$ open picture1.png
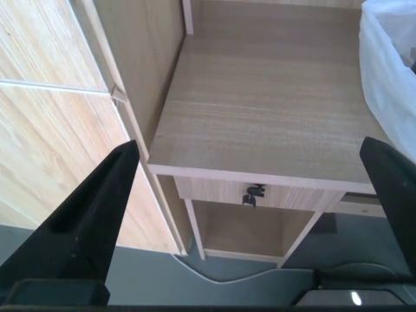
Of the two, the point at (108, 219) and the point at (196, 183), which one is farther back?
point at (196, 183)

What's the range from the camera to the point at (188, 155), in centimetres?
43.2

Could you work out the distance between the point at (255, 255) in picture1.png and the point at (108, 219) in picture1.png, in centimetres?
90.3

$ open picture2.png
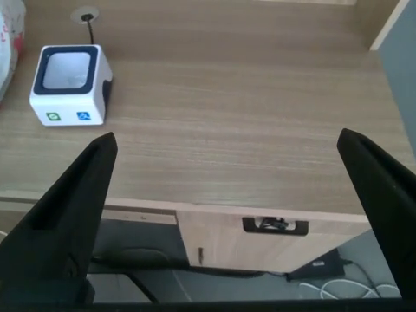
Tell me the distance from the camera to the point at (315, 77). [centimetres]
51.6

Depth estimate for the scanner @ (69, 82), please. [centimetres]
40.7

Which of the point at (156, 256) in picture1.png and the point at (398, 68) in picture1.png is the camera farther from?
point at (156, 256) in picture1.png

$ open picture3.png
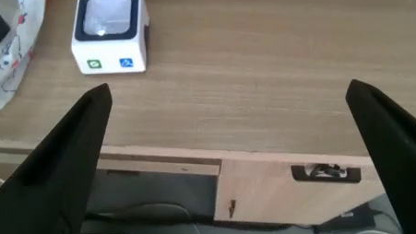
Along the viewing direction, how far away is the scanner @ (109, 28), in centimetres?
40.3

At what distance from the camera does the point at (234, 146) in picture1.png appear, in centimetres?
43.9

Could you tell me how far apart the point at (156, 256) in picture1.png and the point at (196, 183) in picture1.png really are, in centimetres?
67.1

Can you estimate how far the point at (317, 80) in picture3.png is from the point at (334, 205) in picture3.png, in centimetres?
40.6

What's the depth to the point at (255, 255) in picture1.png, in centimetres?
92.8

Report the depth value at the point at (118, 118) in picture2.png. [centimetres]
44.3

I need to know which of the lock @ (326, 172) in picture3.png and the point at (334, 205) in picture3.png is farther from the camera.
point at (334, 205) in picture3.png

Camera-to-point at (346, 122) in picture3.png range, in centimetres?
42.0

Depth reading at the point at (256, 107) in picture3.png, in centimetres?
42.0

